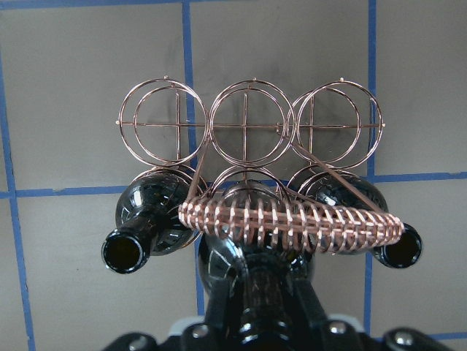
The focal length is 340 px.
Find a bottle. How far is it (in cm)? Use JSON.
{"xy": [149, 229], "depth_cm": 22.2}
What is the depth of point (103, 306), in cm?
47.4
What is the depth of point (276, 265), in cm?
15.9
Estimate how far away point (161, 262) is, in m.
0.467
